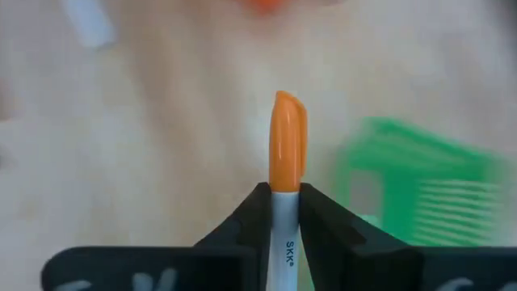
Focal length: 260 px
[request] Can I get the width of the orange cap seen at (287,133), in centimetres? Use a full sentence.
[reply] The span of the orange cap seen at (287,133) from edge to edge is 1.5 cm.
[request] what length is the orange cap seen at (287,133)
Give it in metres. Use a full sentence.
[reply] Along its longest axis, the orange cap seen at (287,133) measures 0.037 m.
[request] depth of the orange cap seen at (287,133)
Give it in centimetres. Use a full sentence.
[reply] From the lens, the orange cap seen at (287,133) is about 9.6 cm away.
